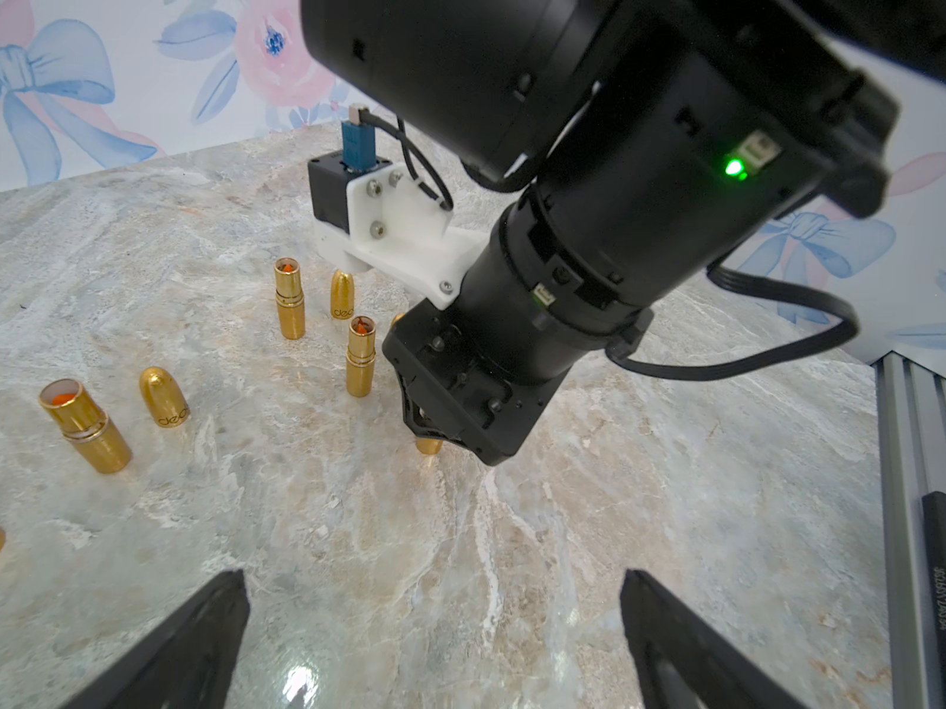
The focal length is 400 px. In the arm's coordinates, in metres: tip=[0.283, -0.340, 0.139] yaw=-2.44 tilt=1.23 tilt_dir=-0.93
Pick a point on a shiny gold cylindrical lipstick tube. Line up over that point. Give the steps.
Shiny gold cylindrical lipstick tube: pixel (82, 419)
Where the gripper would land: (390, 671)
Gap right in the image ≈ -0.159 m
Gap up in the image ≈ 0.082 m
Image right, in the arm's axes = (cos(yaw), sin(yaw)) = (cos(-2.44), sin(-2.44)) = (-0.764, -0.645)
Image up, in the arm's axes = (-sin(yaw), cos(yaw)) = (0.645, -0.764)
Move = gap right × image right + gap up × image up = -0.159 × (-0.764, -0.645) + 0.082 × (0.645, -0.764) = (0.174, 0.040) m
New position = tip + move = (0.283, -0.340) + (0.174, 0.040) = (0.457, -0.300) m
Length of the move = √(0.174² + 0.040²) = 0.179 m
Lined up before the move (within 0.02 m)? 0.179 ≥ 0.02, so no
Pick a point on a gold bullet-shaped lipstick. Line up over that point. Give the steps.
Gold bullet-shaped lipstick: pixel (287, 272)
Where the gripper would land: (390, 671)
Gap right in the image ≈ -0.089 m
Gap up in the image ≈ 0.193 m
Image right, in the arm's axes = (cos(yaw), sin(yaw)) = (cos(-2.44), sin(-2.44)) = (-0.764, -0.645)
Image up, in the arm's axes = (-sin(yaw), cos(yaw)) = (0.645, -0.764)
Move = gap right × image right + gap up × image up = -0.089 × (-0.764, -0.645) + 0.193 × (0.645, -0.764) = (0.192, -0.090) m
New position = tip + move = (0.283, -0.340) + (0.192, -0.090) = (0.475, -0.430) m
Length of the move = √(0.192² + (-0.090)²) = 0.212 m
Lined up before the move (within 0.02 m)? 0.212 ≥ 0.02, so no
